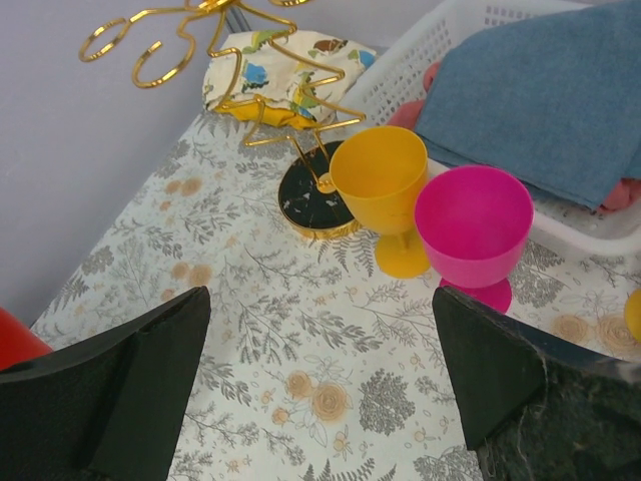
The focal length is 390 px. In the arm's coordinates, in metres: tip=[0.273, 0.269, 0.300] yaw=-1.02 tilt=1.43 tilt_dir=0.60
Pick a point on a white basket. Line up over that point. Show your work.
White basket: pixel (575, 232)
Going straight down, the gripper lands at: (423, 410)
Gap right in the image ≈ 0.149 m
Gap up in the image ≈ 0.109 m
Image right, in the arm's axes = (cos(yaw), sin(yaw)) = (cos(-1.02), sin(-1.02)) = (0.523, -0.852)
Image up, in the arm's axes = (-sin(yaw), cos(yaw)) = (0.852, 0.523)
Move = gap right × image right + gap up × image up = 0.149 × (0.523, -0.852) + 0.109 × (0.852, 0.523) = (0.171, -0.070) m
Target = tip + move = (0.273, 0.269) + (0.171, -0.070) = (0.444, 0.199) m
Length of the move = √(0.171² + (-0.070)²) = 0.185 m
Lined up before moving (within 0.02 m)? 0.185 ≥ 0.02, so no
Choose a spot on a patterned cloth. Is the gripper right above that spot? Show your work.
Patterned cloth: pixel (322, 380)
Going straight down, the gripper lands at: (423, 410)
Gap right in the image ≈ -0.105 m
Gap up in the image ≈ 0.037 m
Image right, in the arm's axes = (cos(yaw), sin(yaw)) = (cos(-1.02), sin(-1.02)) = (0.523, -0.852)
Image up, in the arm's axes = (-sin(yaw), cos(yaw)) = (0.852, 0.523)
Move = gap right × image right + gap up × image up = -0.105 × (0.523, -0.852) + 0.037 × (0.852, 0.523) = (-0.023, 0.109) m
Target = tip + move = (0.273, 0.269) + (-0.023, 0.109) = (0.250, 0.378) m
Length of the move = √((-0.023)² + 0.109²) = 0.111 m
Lined up (within 0.02 m)? 0.111 ≥ 0.02, so no
